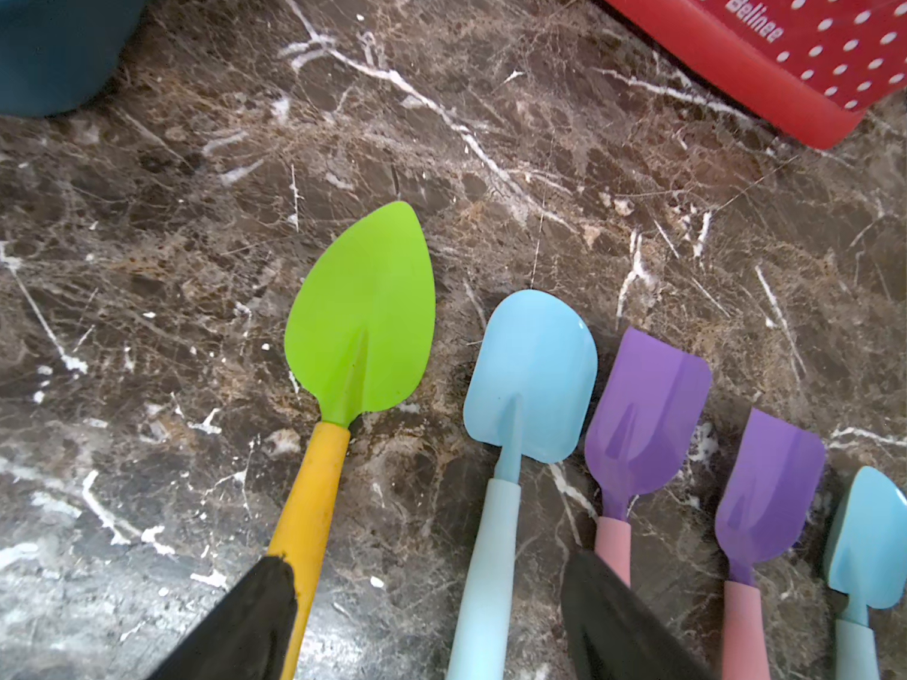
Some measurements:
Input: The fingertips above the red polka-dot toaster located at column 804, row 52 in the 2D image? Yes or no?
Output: No.
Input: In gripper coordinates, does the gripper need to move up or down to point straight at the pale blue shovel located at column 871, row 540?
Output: Go down.
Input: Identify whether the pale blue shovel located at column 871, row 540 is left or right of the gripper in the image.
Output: Right.
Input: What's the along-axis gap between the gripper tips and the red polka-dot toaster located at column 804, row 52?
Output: Close to 10.6 in.
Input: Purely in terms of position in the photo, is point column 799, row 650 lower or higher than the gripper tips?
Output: Point column 799, row 650 is lower in the photo.
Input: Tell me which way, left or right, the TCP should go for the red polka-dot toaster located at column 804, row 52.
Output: Going by the photo, right.
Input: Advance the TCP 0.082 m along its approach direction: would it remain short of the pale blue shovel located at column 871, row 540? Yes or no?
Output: Yes
